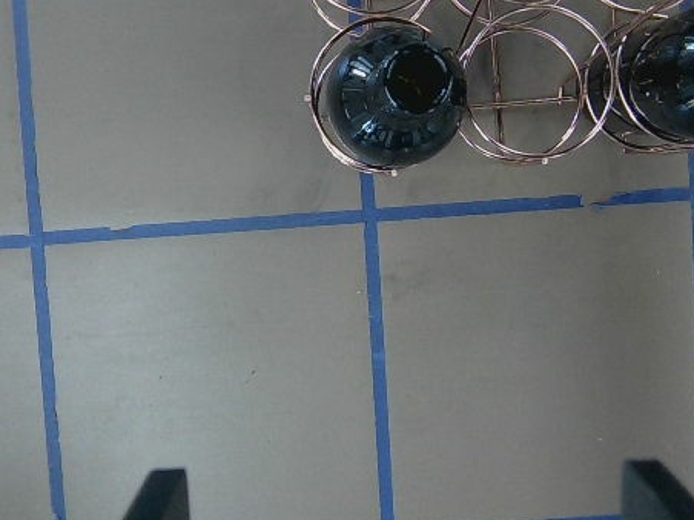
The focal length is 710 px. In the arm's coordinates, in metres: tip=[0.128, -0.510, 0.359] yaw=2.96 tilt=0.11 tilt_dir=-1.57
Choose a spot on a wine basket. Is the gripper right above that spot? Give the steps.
Wine basket: at (513, 36)
Spot straight below the gripper: (375, 304)
Offset right in the image ≈ 0.103 m
Offset up in the image ≈ 0.195 m
Image right, in the arm's axes = (cos(yaw), sin(yaw)) = (cos(2.96), sin(2.96)) = (-0.984, 0.181)
Image up, in the arm's axes = (-sin(yaw), cos(yaw)) = (-0.181, -0.984)
Move = offset right × image right + offset up × image up = 0.103 × (-0.984, 0.181) + 0.195 × (-0.181, -0.984) = (-0.137, -0.173) m
New position = tip + move = (0.128, -0.510) + (-0.137, -0.173) = (-0.009, -0.683) m
Distance to move = √((-0.137)² + (-0.173)²) = 0.221 m
Lined up (within 0.02 m)? 0.221 ≥ 0.02, so no
